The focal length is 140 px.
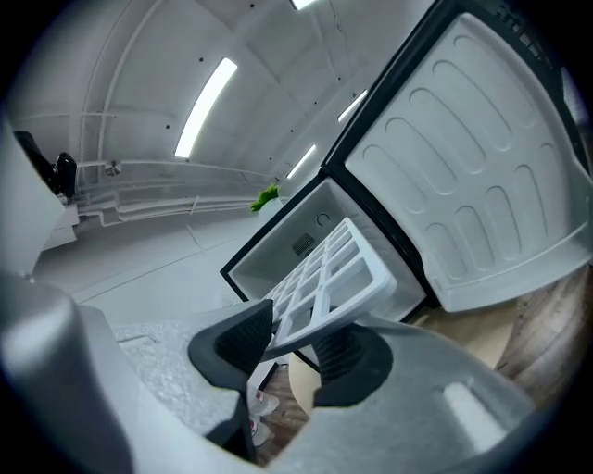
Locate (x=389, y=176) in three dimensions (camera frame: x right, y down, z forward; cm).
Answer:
(16.0, -10.0, 20.4)

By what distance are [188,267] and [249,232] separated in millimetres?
1765

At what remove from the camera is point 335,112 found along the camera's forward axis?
352.2 cm

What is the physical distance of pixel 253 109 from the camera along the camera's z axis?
229.0 cm

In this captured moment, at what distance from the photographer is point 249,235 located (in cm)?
338.5

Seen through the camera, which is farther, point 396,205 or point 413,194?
point 396,205

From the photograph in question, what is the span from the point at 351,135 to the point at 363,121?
1.27 inches

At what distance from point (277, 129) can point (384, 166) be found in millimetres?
4211

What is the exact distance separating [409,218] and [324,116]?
5096 mm

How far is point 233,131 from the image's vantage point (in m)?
2.524

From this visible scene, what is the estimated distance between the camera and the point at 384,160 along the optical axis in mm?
195

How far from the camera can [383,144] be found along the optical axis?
180 millimetres

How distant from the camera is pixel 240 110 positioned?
2.128 m

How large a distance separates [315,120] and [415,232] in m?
5.054

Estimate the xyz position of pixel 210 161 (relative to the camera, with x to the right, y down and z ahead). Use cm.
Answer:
(-202.3, -174.4, 280.6)

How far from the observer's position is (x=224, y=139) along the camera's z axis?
2527mm

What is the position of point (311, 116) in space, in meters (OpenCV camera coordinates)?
(0.481, -3.645, 3.527)

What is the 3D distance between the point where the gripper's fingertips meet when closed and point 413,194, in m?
0.252

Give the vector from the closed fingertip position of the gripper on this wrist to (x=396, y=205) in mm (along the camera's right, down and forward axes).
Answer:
(192, -108, 118)

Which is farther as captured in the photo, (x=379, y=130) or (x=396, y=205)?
(x=396, y=205)

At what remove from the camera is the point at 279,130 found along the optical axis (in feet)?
11.076

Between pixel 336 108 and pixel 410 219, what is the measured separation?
5174 mm
